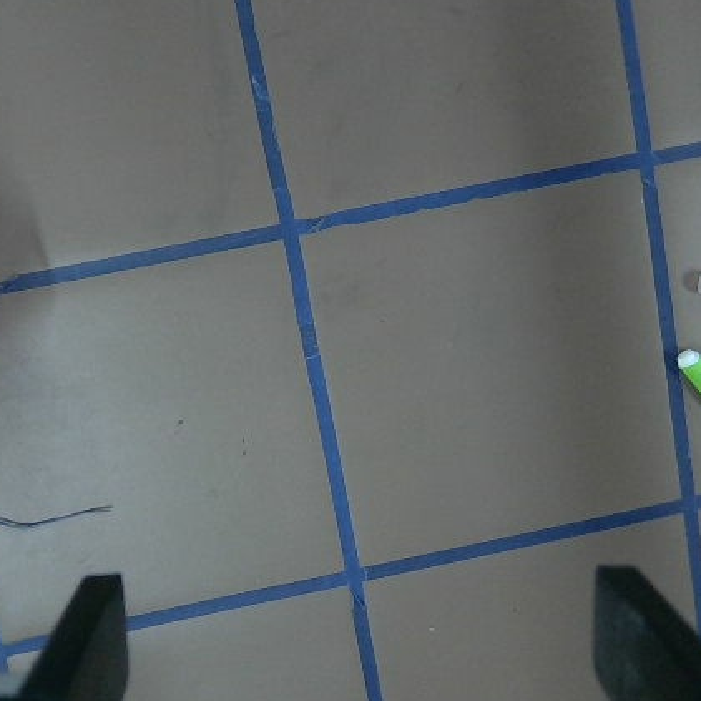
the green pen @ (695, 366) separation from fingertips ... 17.1in.
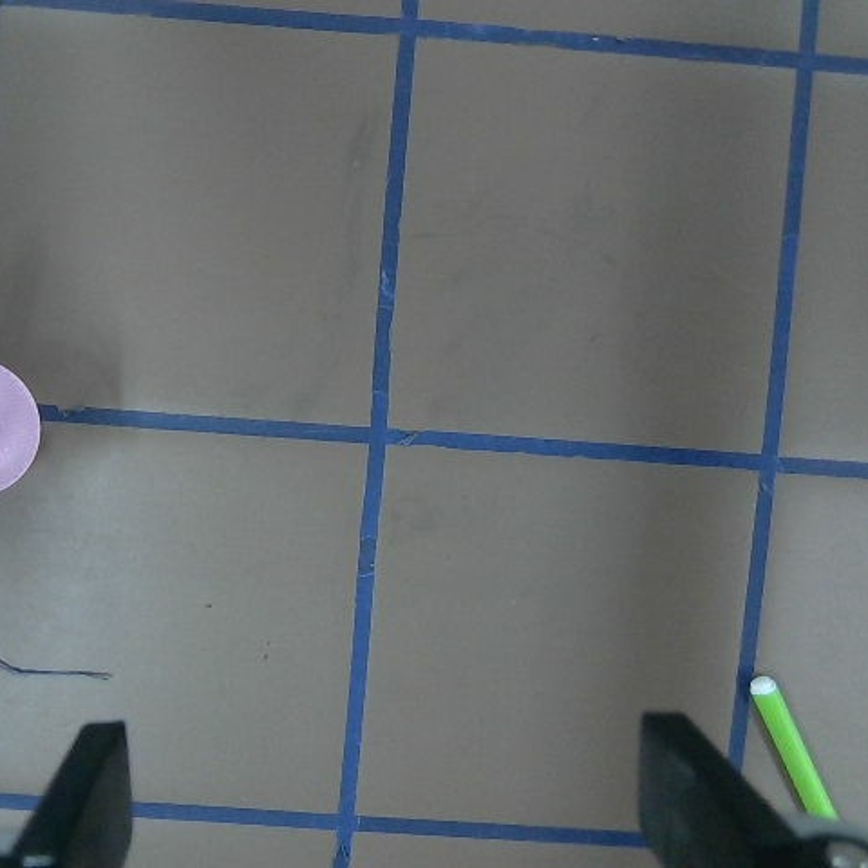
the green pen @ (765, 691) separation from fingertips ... 17.5in.
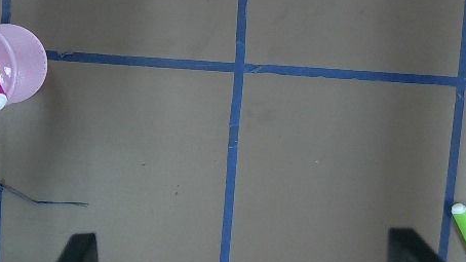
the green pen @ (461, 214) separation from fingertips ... 17.5in.
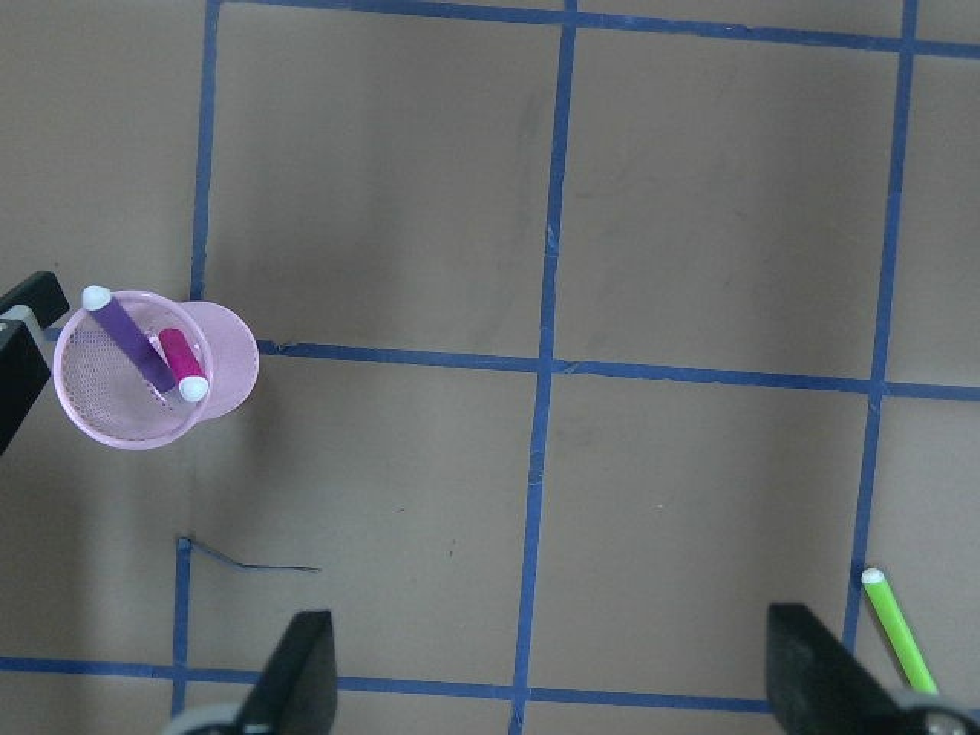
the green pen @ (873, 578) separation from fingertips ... 17.4in.
